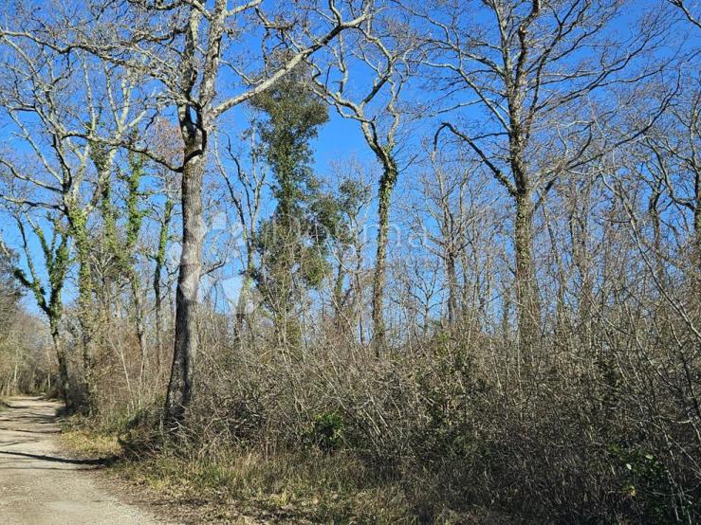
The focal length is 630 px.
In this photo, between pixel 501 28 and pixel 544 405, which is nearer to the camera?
pixel 544 405

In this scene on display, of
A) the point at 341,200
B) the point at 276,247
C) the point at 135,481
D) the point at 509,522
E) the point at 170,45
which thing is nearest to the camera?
the point at 509,522

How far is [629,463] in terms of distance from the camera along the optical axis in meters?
5.25

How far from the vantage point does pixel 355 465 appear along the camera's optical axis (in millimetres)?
7619

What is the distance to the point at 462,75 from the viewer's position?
12539mm

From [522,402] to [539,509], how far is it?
42.4 inches

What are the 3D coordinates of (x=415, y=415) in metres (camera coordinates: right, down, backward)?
(0.77, 1.85, -7.68)

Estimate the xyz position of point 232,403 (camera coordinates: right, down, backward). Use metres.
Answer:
(-1.80, 2.14, -9.54)

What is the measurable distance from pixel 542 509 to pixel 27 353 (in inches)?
2072

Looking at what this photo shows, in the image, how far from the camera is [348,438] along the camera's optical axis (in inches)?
333

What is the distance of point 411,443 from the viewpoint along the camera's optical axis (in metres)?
7.62

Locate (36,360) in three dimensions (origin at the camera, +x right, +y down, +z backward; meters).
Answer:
(-28.36, 8.86, -55.64)

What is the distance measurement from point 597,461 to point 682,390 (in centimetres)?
114

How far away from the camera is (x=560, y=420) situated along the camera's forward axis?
605 centimetres

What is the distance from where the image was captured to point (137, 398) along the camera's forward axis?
14.3 metres

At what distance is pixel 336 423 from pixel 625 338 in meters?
4.23

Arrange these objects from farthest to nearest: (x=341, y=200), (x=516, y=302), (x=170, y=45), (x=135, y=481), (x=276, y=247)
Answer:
(x=341, y=200) → (x=276, y=247) → (x=170, y=45) → (x=135, y=481) → (x=516, y=302)

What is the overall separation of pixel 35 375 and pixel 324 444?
57.5 m

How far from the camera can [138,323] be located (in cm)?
1817

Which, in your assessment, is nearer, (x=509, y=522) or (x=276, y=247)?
(x=509, y=522)

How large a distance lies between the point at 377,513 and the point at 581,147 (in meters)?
8.14

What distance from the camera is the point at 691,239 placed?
5382 millimetres

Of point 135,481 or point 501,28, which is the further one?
point 501,28
